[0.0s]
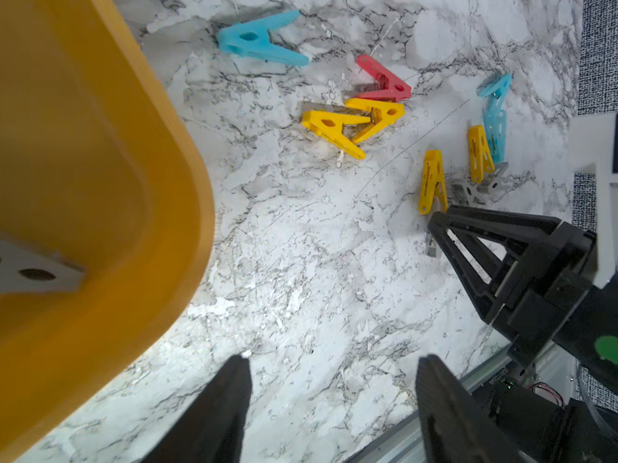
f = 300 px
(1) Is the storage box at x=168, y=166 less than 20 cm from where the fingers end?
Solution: yes
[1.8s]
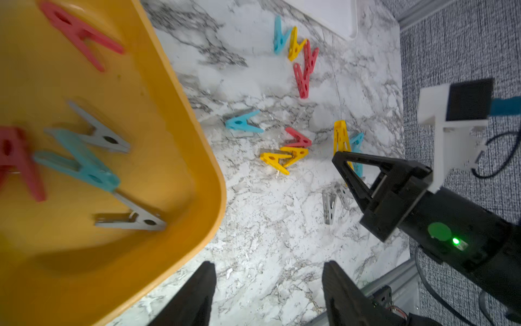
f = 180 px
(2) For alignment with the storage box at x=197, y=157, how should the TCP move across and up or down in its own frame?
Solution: 6.5 cm to the left; 1.5 cm up
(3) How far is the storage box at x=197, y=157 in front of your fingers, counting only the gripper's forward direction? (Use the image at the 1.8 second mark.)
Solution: 9.8 cm
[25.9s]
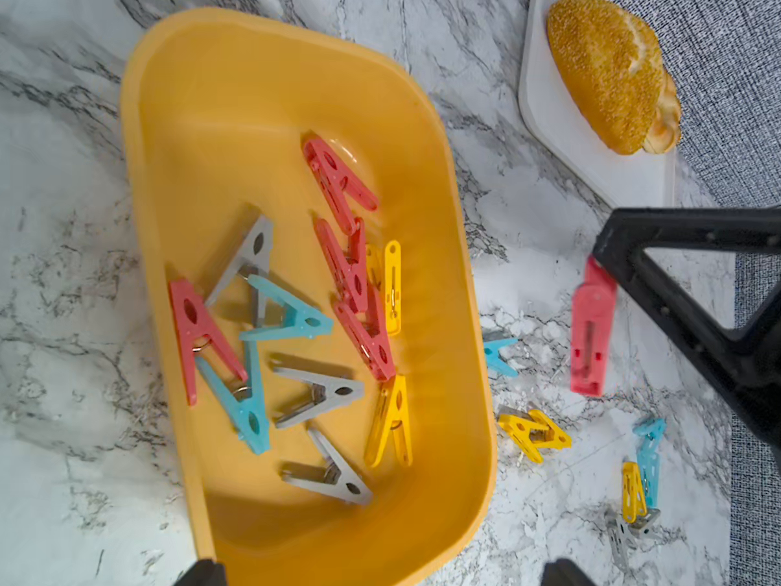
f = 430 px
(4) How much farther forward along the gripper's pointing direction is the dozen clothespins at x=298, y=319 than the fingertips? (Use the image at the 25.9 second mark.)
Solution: 14.6 cm
